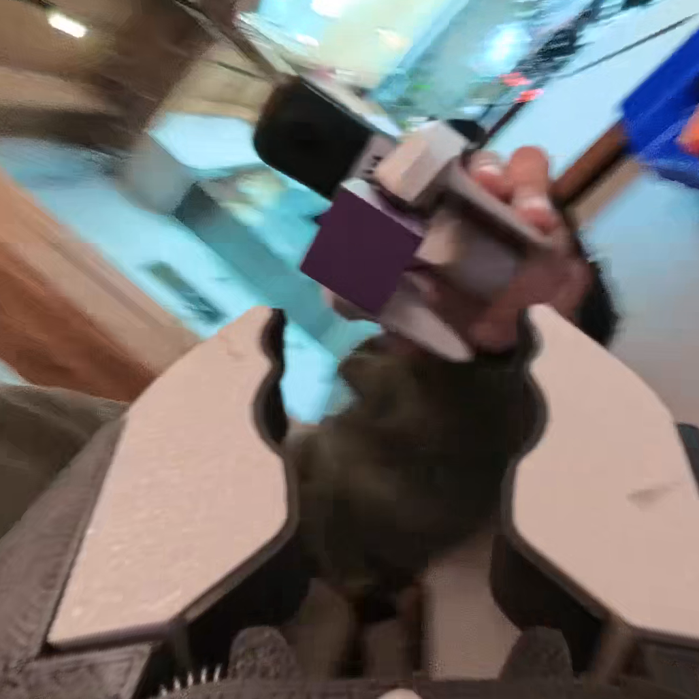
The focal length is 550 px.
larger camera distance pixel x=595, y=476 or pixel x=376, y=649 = Pixel x=376, y=649
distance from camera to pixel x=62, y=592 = 69 millimetres
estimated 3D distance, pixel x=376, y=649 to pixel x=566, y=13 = 5661 millimetres
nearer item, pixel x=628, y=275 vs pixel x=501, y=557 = Pixel x=501, y=557
